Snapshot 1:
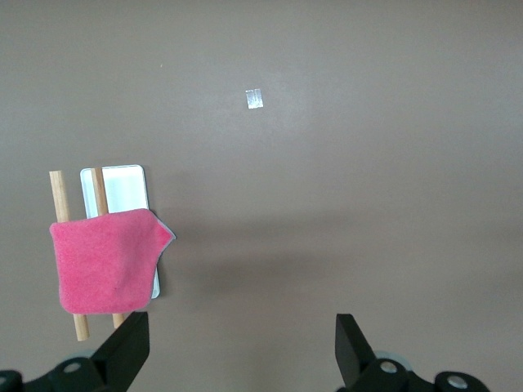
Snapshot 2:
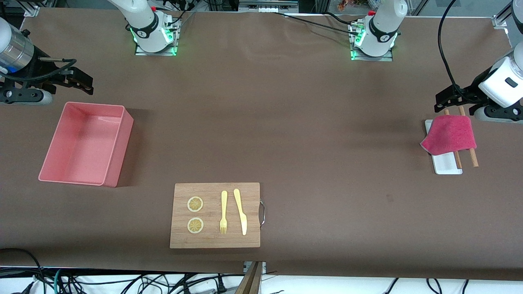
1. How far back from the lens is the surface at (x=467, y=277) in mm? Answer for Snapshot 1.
around 574 mm
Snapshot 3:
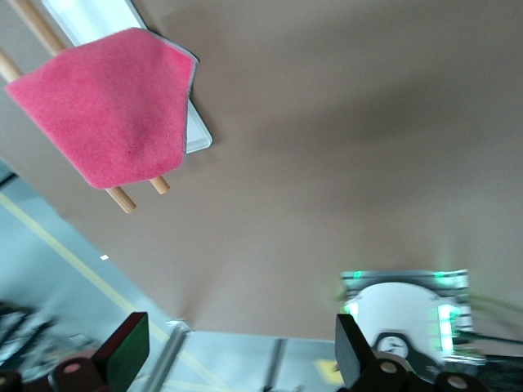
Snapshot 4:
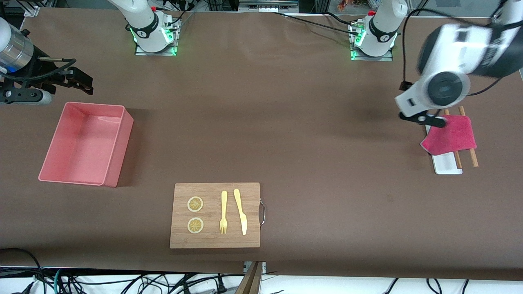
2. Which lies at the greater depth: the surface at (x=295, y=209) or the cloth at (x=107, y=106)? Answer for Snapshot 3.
the surface at (x=295, y=209)
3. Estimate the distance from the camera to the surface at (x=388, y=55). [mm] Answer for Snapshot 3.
around 317 mm
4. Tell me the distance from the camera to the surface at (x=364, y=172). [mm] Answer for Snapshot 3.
around 414 mm
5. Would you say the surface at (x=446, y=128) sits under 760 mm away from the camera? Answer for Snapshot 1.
yes
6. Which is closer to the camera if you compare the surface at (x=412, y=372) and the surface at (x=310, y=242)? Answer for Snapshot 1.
the surface at (x=412, y=372)
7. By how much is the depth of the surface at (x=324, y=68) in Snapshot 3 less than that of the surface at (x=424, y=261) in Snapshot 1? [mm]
227 mm
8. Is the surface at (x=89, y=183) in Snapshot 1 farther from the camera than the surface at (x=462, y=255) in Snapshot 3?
yes
